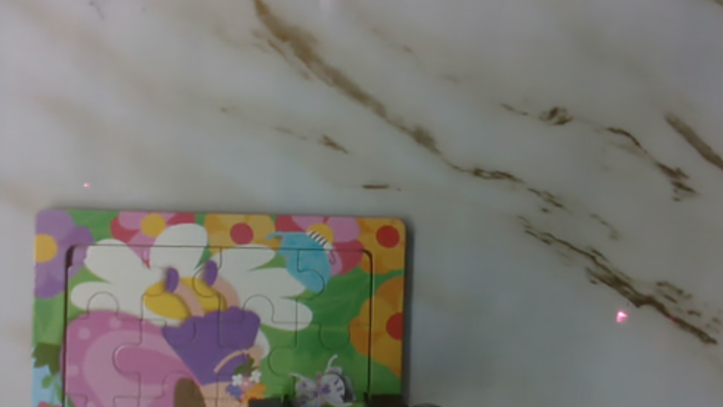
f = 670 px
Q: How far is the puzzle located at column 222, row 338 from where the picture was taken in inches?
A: 10.4
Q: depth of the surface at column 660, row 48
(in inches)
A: 10.8
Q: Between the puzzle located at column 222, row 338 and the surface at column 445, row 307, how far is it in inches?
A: 3.6
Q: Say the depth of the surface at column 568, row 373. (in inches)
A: 10.6
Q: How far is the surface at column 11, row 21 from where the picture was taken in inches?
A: 10.6
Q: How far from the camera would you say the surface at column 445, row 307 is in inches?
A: 10.6
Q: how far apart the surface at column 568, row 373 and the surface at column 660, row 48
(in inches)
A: 5.3
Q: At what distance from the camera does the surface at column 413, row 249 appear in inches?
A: 10.6
